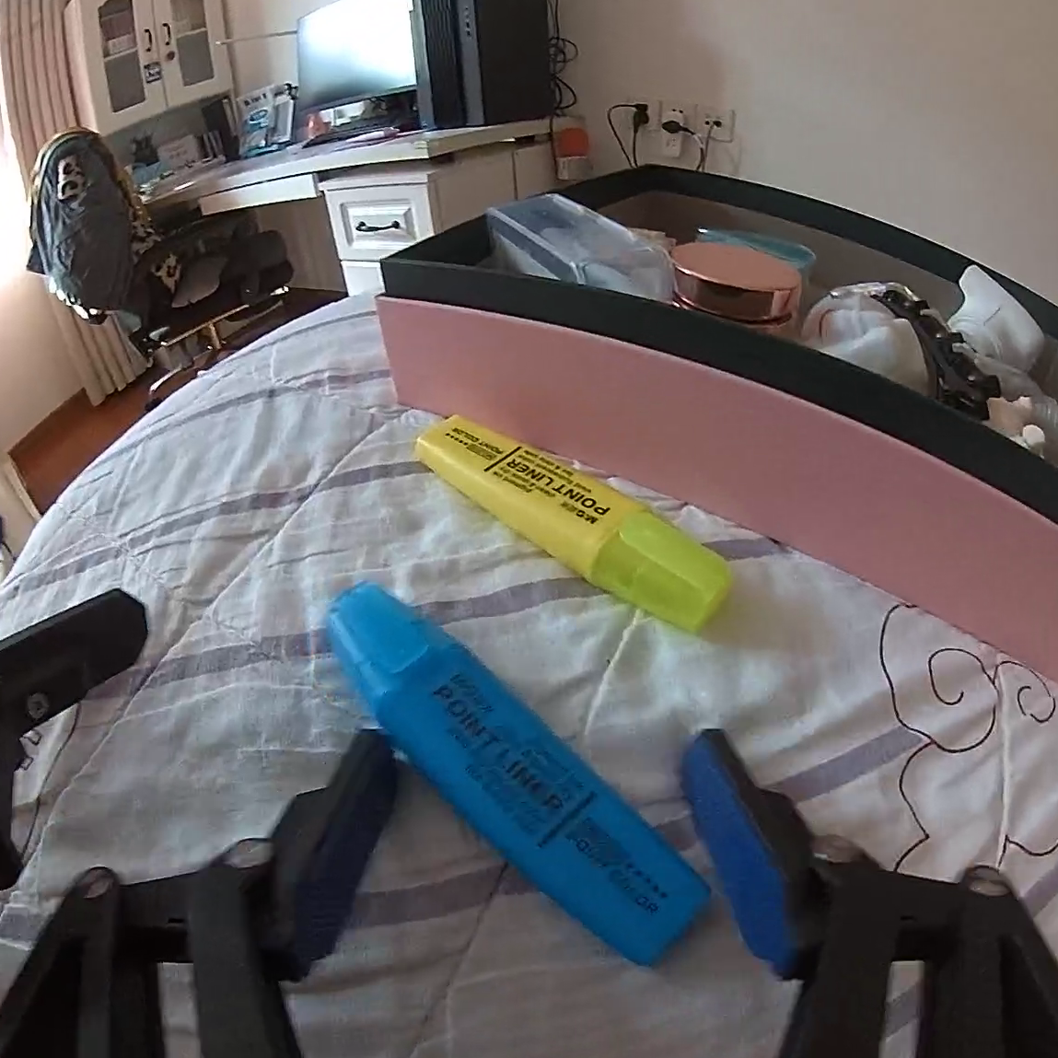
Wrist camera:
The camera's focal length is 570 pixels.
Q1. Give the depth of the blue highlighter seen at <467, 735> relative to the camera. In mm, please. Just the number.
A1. 106

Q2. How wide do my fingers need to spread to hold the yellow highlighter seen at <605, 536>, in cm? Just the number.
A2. 2.4

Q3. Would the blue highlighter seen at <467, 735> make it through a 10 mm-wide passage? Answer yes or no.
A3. No.

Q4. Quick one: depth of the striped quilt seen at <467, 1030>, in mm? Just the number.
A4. 81

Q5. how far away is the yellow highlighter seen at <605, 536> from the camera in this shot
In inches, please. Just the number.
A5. 5.4

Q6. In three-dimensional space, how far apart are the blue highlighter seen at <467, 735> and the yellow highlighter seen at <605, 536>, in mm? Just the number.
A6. 59

